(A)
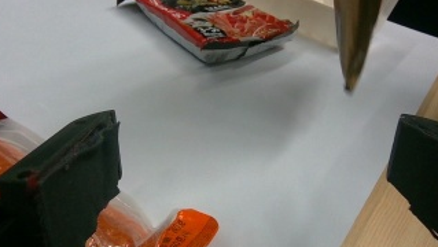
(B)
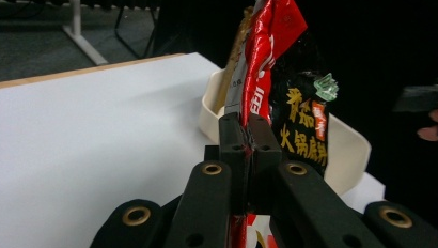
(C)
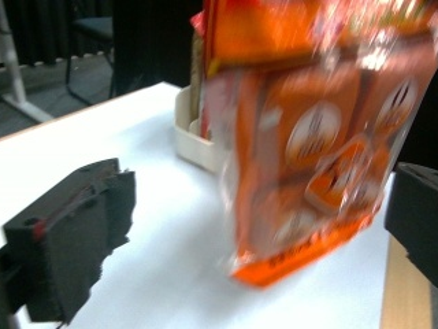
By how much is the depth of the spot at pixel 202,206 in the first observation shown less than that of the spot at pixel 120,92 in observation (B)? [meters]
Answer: 0.192
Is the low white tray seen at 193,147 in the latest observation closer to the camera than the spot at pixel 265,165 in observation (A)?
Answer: no
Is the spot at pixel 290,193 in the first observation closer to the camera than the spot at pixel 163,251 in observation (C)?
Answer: yes
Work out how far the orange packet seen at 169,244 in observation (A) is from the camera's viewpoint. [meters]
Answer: 0.143
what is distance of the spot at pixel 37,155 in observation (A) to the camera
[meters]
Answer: 0.066
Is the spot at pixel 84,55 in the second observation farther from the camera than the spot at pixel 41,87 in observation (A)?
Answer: yes
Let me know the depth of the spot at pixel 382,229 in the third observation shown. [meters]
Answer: 0.385
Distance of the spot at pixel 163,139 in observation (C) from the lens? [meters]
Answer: 0.476
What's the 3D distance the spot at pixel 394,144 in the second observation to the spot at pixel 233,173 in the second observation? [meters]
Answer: 0.744
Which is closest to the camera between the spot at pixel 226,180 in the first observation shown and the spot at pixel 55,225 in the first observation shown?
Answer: spot at pixel 55,225 in the first observation shown
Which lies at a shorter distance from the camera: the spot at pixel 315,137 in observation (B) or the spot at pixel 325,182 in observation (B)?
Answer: spot at pixel 325,182 in observation (B)
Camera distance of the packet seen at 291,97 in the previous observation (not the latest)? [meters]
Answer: 0.138
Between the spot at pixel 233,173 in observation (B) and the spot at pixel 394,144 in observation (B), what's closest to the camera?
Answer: spot at pixel 233,173 in observation (B)
